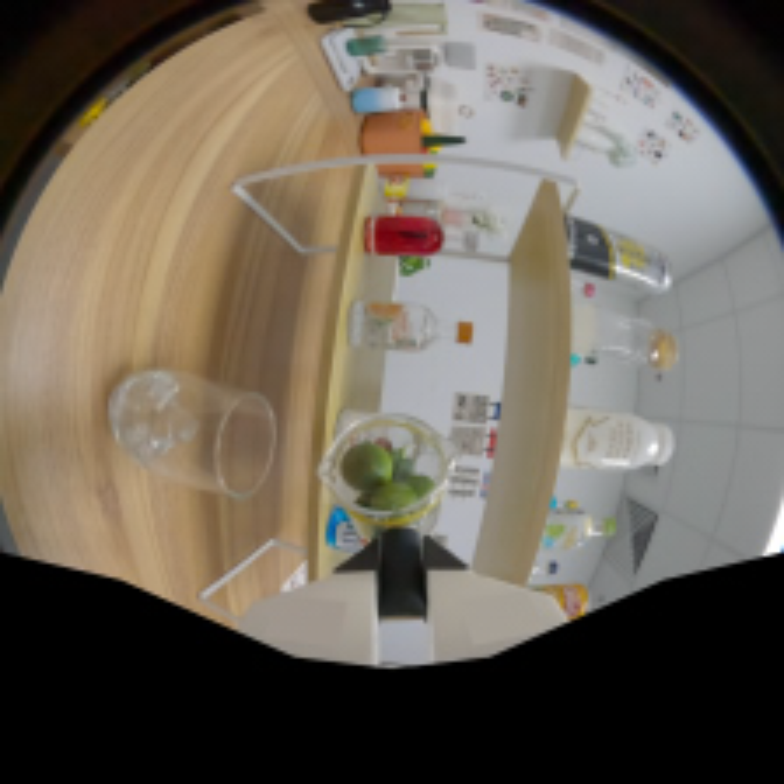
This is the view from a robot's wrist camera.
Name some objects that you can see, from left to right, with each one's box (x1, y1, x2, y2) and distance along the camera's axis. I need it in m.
1. clear glass cup: [108, 371, 276, 500], 0.132 m
2. wooden shelf: [308, 164, 399, 581], 0.275 m
3. clear glass bottle: [350, 301, 472, 350], 0.229 m
4. red bottle: [364, 217, 444, 256], 0.239 m
5. clear glass bottle: [399, 200, 441, 220], 0.635 m
6. wooden shelf: [472, 182, 570, 584], 0.236 m
7. white bottle: [560, 410, 676, 469], 0.200 m
8. clear glass bottle: [570, 301, 679, 371], 0.201 m

